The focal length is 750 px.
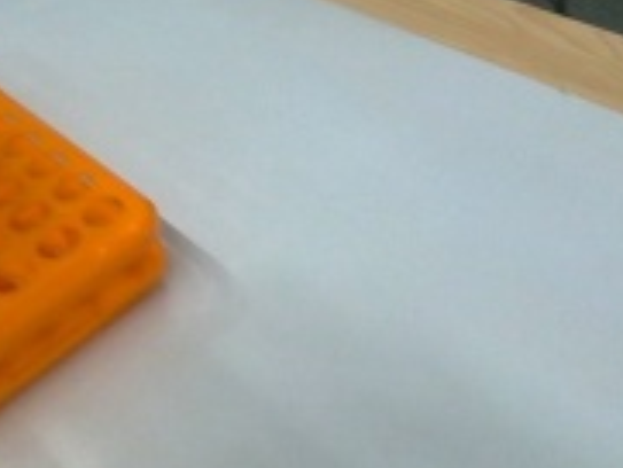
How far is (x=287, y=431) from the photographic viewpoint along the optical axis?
0.286 m

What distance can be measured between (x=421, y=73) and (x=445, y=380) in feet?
0.652

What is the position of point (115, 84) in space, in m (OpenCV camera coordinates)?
(-0.121, -0.092, 0.445)

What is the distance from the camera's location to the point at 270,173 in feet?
1.253

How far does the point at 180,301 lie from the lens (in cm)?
32.9

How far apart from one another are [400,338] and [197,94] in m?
0.200

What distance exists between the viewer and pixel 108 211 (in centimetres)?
30.9

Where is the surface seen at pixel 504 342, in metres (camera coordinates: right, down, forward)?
(0.075, 0.042, 0.307)

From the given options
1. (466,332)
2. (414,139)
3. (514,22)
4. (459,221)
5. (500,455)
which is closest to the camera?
(500,455)

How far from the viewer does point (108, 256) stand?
0.945 ft

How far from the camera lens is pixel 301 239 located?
35.0cm

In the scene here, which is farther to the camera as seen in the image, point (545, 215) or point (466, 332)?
point (545, 215)

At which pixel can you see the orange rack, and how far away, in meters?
(25, 218), 0.308 meters

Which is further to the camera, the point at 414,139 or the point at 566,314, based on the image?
the point at 414,139

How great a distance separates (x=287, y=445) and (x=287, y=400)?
18 millimetres

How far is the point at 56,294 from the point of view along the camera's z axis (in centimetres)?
27.6

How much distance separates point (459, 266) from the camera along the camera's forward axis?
0.334m

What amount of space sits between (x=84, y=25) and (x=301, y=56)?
0.525 ft
